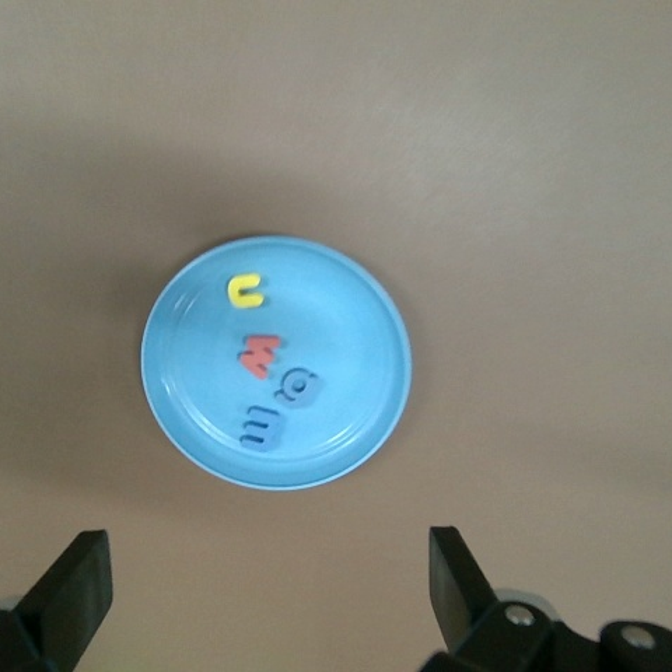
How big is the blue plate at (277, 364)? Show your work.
Real size: about 19.7 cm
Opposite edges: (142, 363), (410, 363)
Size in pixels = 410 - 142 = 268 px
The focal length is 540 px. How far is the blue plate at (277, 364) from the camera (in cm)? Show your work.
Distance = focal length * real size / size in pixels = 540 * 19.7 / 268 = 39.7 cm
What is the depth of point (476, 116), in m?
0.36
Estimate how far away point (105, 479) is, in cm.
45.8
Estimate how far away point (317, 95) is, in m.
0.36
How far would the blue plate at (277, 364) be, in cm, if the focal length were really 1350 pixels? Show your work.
Distance = focal length * real size / size in pixels = 1350 * 19.7 / 268 = 99.2 cm
